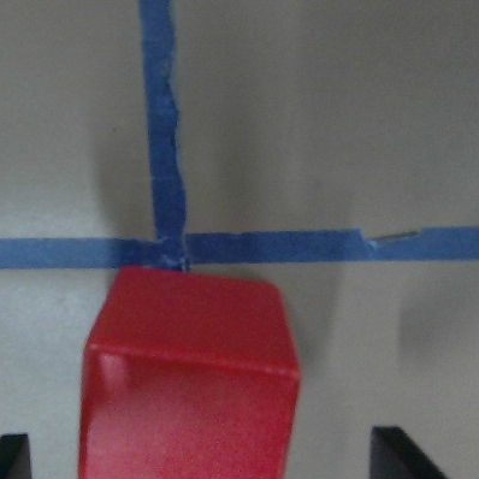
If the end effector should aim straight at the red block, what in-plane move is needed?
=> 0.2 in to the left and 1.3 in up.
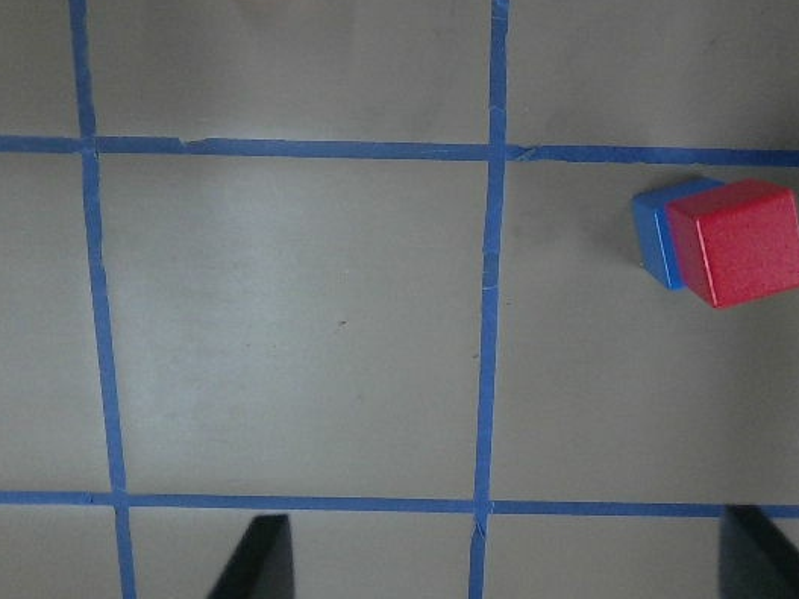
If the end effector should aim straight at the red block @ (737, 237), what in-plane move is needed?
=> 5.0 in to the right and 2.3 in up.
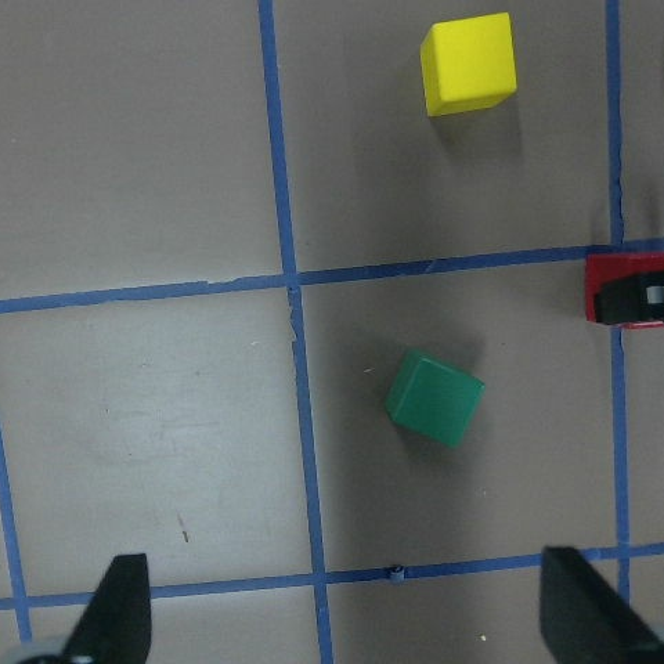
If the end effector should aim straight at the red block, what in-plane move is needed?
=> 8.5 in to the right and 2.8 in up.
